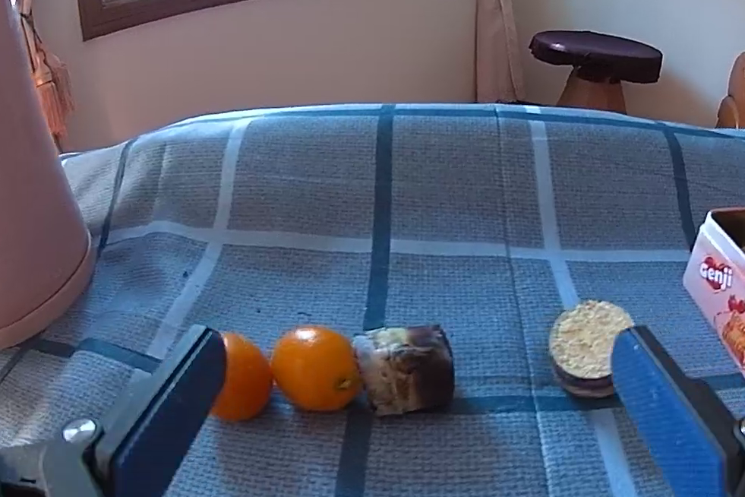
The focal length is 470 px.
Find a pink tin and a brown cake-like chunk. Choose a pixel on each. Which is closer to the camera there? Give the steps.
Pink tin: at (735, 332), depth ≈ 19.3 cm
Brown cake-like chunk: at (405, 370), depth ≈ 16.6 cm
Depths: 16.6 < 19.3
Answer: brown cake-like chunk
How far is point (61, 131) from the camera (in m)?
0.683
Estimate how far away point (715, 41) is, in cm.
191.9
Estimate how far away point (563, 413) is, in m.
0.179
